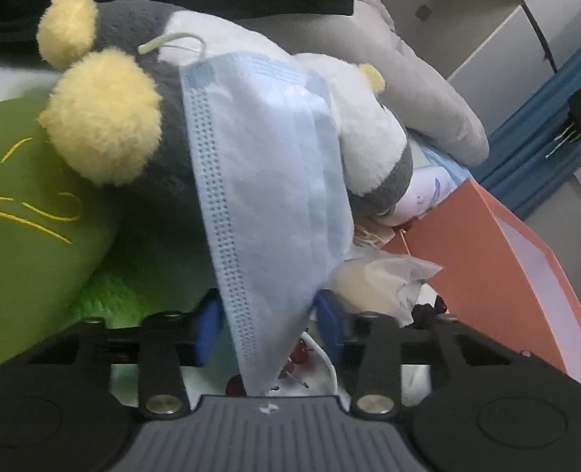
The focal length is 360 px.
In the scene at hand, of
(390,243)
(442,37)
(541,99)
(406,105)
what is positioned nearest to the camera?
(390,243)

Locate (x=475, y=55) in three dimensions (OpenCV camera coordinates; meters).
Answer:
(0.983, -0.915, 1.513)

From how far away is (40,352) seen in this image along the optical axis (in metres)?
0.071

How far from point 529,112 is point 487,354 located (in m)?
2.530

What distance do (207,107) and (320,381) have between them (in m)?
0.175

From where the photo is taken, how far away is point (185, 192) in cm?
13.3

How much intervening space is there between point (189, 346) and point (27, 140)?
11.1cm

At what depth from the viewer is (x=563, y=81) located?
65.90 inches

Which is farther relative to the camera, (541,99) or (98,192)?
(541,99)

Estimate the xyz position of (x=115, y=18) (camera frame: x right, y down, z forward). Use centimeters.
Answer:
(-9.8, -12.1, 15.7)

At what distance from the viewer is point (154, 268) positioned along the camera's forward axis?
0.187m

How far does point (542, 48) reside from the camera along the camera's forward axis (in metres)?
1.512

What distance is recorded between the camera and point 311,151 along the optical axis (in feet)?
0.437

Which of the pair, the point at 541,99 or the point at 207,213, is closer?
the point at 207,213

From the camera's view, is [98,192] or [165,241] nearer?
[98,192]

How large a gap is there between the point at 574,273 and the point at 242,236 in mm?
2418

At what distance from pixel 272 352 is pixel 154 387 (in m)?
0.088

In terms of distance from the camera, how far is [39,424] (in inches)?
1.80

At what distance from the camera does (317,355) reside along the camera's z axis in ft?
0.742

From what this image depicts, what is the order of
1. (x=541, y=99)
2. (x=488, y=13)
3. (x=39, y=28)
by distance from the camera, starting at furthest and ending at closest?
1. (x=541, y=99)
2. (x=488, y=13)
3. (x=39, y=28)

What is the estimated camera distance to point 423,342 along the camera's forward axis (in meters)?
0.092

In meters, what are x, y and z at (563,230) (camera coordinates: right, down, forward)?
(1.769, -0.006, 1.816)

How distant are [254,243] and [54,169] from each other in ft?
0.285
